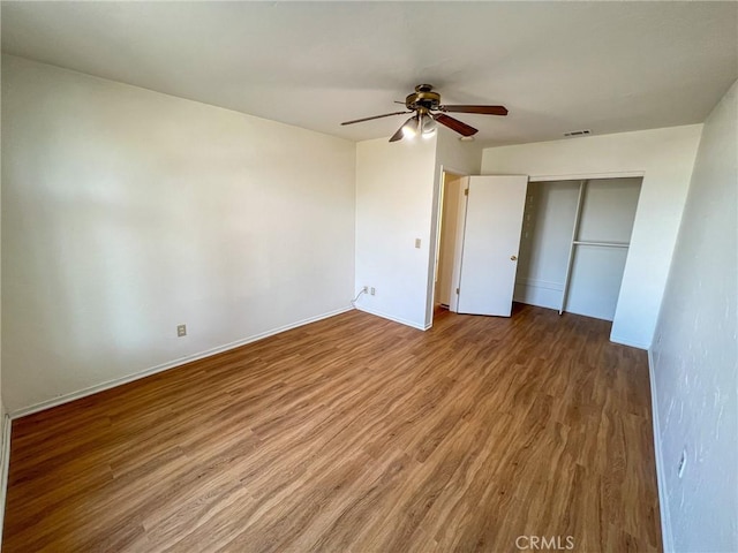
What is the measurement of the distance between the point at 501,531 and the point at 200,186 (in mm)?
3385

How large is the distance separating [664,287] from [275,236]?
439 centimetres

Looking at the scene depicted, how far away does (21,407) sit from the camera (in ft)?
7.16

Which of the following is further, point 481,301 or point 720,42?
point 481,301

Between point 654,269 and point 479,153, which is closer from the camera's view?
point 654,269

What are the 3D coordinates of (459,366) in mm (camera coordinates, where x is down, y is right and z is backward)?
(926, 926, -3051)

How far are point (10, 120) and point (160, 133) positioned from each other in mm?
845

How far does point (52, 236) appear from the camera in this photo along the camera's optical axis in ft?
7.08

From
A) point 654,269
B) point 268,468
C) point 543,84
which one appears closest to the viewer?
point 268,468

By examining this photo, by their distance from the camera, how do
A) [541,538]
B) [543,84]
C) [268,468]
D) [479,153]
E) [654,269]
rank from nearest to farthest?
[541,538] < [268,468] < [543,84] < [654,269] < [479,153]

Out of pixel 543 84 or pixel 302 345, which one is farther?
pixel 302 345

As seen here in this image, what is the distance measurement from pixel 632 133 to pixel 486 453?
3796mm

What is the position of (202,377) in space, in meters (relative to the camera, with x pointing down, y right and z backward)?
(0.93, -1.54, -2.76)

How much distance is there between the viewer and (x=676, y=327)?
89.7 inches

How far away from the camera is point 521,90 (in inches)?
90.9

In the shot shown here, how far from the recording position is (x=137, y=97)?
2.39 m

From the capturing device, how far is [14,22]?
61.1 inches

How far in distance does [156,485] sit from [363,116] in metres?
3.33

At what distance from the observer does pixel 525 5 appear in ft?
4.44

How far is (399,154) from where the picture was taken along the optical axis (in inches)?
149

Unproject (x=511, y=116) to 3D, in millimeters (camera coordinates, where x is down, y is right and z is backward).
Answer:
(-1574, 1404, -2939)

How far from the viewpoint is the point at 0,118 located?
1907mm

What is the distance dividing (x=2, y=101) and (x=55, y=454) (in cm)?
227
